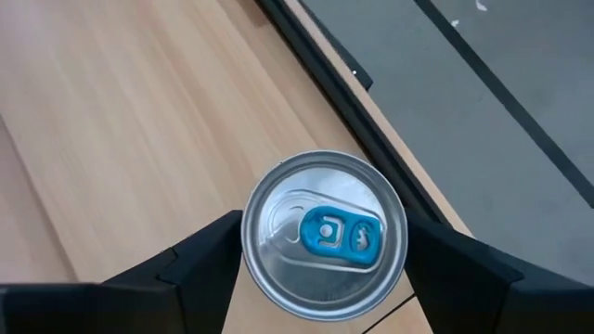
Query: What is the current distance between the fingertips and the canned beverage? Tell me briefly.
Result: It measures 16 mm.
